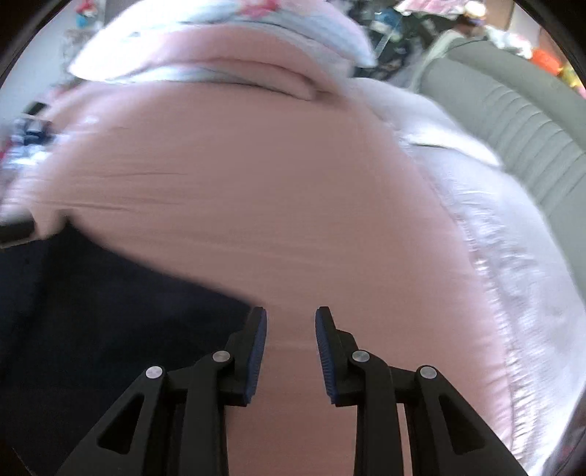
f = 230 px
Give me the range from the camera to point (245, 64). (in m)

approx. 0.444 m

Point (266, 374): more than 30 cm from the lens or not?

nope

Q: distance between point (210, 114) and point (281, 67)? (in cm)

approx. 25.4 cm

